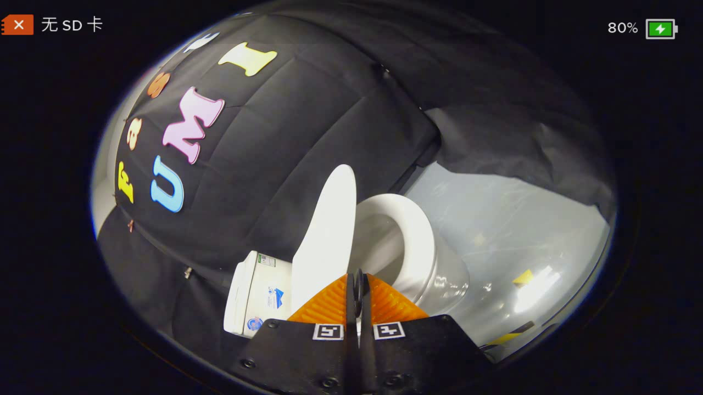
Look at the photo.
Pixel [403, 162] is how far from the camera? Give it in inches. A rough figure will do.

37 inches

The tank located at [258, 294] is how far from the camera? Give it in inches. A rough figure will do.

15 inches

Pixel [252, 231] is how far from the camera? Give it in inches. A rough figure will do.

35 inches

